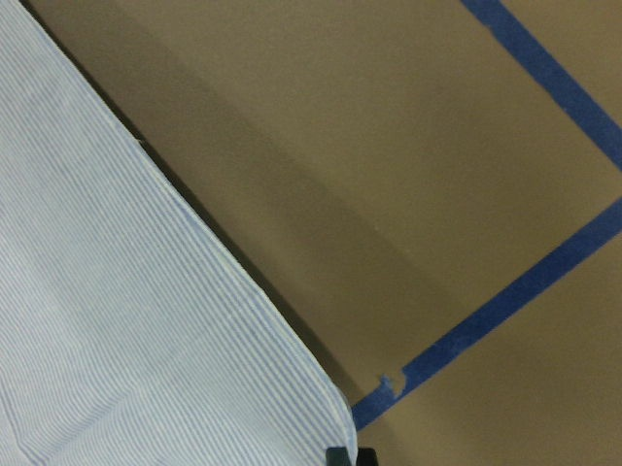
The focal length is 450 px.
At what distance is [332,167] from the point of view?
0.615ft

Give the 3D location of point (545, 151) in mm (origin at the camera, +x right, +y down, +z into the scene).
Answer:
(88, -30, 170)

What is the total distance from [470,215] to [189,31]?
0.467 ft

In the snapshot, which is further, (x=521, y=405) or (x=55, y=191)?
(x=55, y=191)

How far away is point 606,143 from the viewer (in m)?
0.17

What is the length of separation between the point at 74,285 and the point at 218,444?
0.324 ft

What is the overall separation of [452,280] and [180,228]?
117 millimetres

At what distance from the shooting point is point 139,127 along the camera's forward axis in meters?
0.20

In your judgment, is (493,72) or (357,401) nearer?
(493,72)

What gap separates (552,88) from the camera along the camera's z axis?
0.551 ft

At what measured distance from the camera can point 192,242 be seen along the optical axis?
194 mm

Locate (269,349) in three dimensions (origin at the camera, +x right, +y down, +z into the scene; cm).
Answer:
(-1.7, 4.8, 18.4)

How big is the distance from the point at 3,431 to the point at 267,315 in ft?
0.53

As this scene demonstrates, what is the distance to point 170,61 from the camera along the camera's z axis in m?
0.20

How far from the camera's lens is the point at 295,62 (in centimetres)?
18.7

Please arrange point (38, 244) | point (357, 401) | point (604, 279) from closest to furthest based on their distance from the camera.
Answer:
point (604, 279) → point (357, 401) → point (38, 244)

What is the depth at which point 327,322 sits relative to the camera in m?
0.19

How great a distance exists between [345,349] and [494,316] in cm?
6.2

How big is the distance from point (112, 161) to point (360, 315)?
13.0cm

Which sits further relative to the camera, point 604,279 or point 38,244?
point 38,244

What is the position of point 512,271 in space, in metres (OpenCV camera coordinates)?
(0.079, 0.016, 0.176)

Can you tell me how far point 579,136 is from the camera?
168 mm

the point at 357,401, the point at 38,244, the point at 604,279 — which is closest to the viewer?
the point at 604,279
